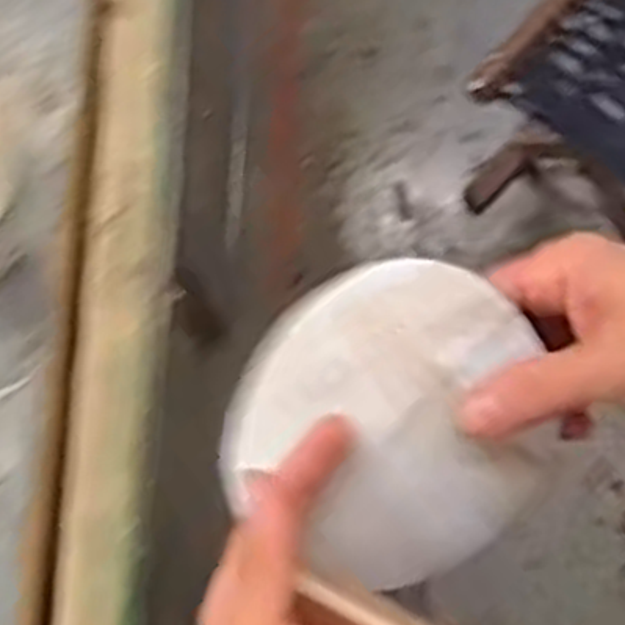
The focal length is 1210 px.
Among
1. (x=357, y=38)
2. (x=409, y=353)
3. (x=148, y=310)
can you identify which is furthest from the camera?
(x=357, y=38)

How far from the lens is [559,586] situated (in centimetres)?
135.6

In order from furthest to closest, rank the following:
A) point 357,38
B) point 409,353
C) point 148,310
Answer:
point 357,38 → point 148,310 → point 409,353

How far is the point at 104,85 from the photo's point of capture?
627 millimetres

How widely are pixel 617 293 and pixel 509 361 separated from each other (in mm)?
43

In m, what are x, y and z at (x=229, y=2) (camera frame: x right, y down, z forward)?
(-0.085, -0.317, 1.220)

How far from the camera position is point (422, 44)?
1577mm

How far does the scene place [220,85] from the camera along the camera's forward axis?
1.149 meters

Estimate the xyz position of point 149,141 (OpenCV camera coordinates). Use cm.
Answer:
(-8.3, -8.7, 61.6)

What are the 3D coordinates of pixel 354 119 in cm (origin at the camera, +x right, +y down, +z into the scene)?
(5.4, -24.7, 153.8)

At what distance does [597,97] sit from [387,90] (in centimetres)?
41.3

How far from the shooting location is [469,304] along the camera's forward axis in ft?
1.384

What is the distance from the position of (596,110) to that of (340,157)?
410 mm

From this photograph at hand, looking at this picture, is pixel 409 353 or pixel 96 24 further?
pixel 96 24

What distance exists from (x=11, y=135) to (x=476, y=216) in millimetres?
982

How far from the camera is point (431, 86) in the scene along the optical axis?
157.3cm

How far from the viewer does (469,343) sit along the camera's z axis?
0.420 metres

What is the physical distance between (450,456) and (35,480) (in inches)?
8.82

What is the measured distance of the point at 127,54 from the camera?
629 millimetres

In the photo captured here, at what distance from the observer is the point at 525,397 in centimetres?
41.0

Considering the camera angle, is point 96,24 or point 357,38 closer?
point 96,24

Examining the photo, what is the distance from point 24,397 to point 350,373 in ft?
0.676
